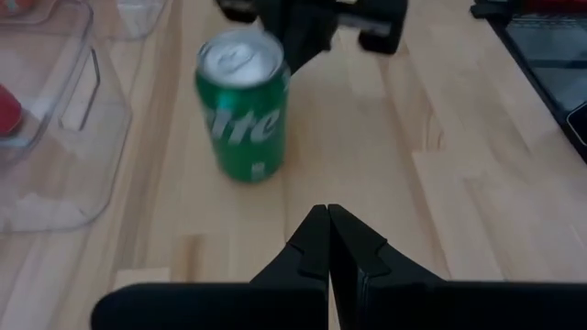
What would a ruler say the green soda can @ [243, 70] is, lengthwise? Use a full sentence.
In the real world, the longest dimension of the green soda can @ [243, 70] is about 125 mm.
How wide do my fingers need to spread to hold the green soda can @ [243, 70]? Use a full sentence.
The green soda can @ [243, 70] measures 63 mm across.
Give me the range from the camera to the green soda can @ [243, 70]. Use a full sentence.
The camera is separated from the green soda can @ [243, 70] by 201 mm.
